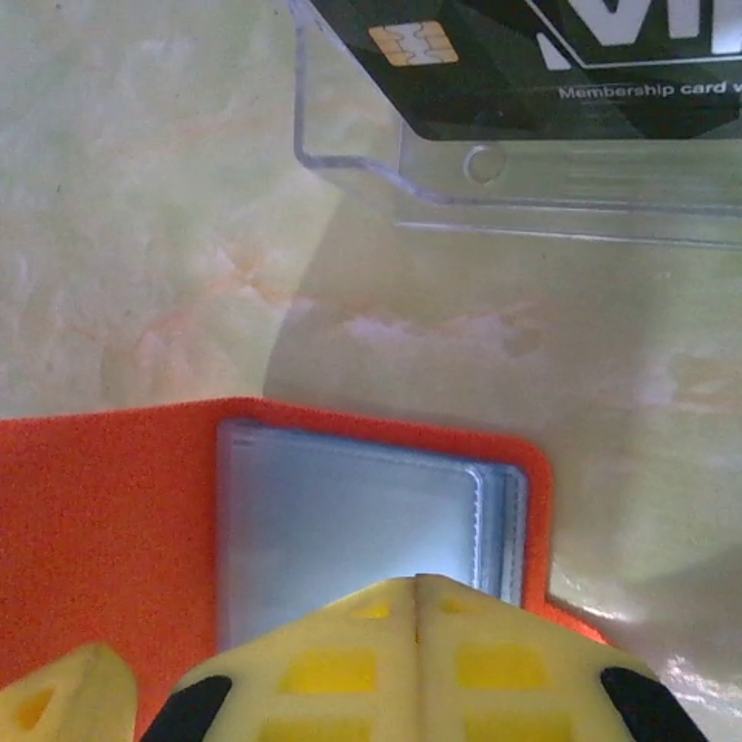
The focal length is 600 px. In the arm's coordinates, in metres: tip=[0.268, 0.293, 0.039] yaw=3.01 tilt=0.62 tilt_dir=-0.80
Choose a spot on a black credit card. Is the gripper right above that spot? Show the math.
Black credit card: pixel (487, 70)
Going straight down, the gripper lands at: (468, 564)
Offset right in the image ≈ 0.012 m
Offset up in the image ≈ 0.079 m
Image right, in the arm's axes = (cos(yaw), sin(yaw)) = (cos(3.01), sin(3.01)) = (-0.991, 0.131)
Image up, in the arm's axes = (-sin(yaw), cos(yaw)) = (-0.131, -0.991)
Move = offset right × image right + offset up × image up = 0.012 × (-0.991, 0.131) + 0.079 × (-0.131, -0.991) = (-0.022, -0.077) m
New position = tip + move = (0.268, 0.293) + (-0.022, -0.077) = (0.246, 0.216) m
Length of the move = √((-0.022)² + (-0.077)²) = 0.080 m
Lined up (within 0.02 m)? 0.080 ≥ 0.02, so no
